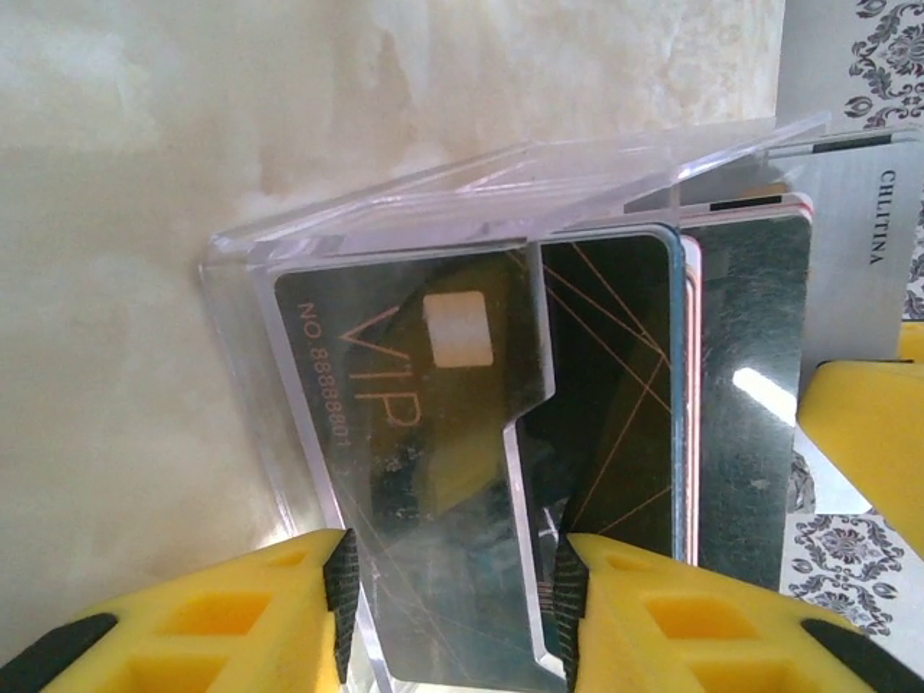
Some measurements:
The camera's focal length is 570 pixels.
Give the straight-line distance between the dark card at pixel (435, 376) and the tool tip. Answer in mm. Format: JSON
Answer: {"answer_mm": 35}
